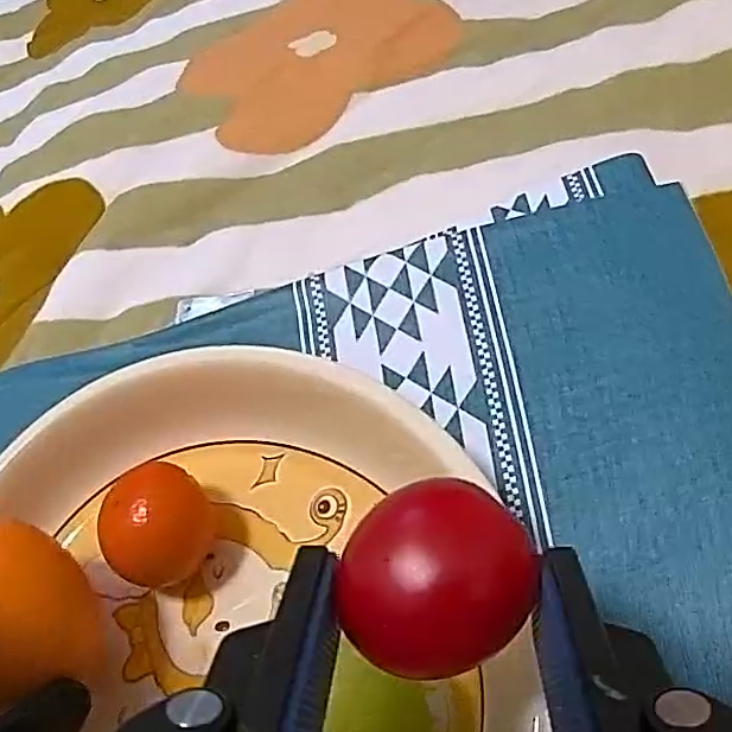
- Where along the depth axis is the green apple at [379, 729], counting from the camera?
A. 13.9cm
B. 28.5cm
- A
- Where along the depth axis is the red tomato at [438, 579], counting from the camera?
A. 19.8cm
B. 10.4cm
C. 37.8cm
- B
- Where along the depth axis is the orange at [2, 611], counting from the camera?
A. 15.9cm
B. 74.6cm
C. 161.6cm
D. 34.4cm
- A
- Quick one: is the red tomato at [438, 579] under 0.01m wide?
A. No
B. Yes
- A
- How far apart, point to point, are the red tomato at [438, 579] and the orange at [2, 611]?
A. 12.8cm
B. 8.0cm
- A
